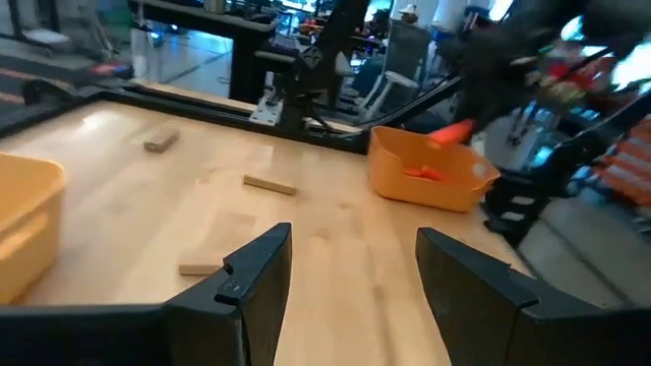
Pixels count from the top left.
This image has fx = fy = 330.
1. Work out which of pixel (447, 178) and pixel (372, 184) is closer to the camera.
pixel (372, 184)
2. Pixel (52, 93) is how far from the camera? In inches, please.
Somewhere near 21 in.
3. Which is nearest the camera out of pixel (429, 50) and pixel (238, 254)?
The nearer one is pixel (238, 254).
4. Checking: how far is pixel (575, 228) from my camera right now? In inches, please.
It's about 104 in away.
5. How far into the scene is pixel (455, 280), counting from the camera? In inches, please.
It's 3 in away.
